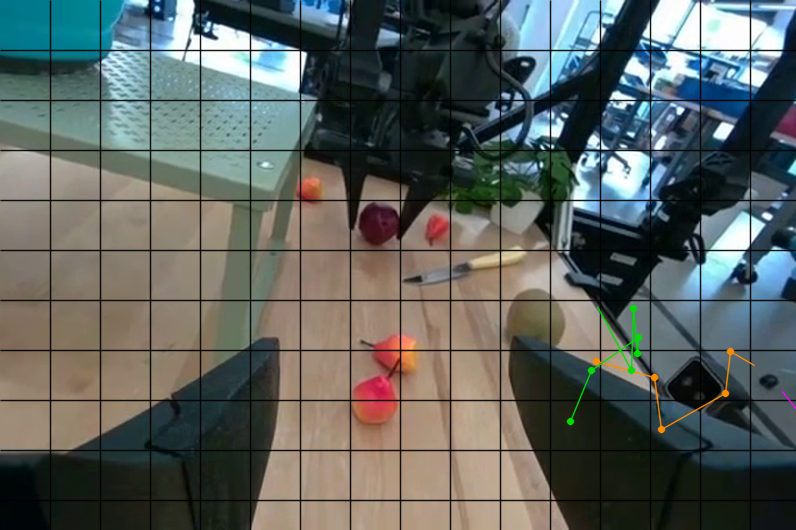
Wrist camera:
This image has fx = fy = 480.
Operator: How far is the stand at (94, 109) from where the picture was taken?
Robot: Looks like 25.2 centimetres.
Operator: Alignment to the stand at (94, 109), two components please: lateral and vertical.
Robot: Just 14.5 centimetres to the left and 5.0 centimetres up.
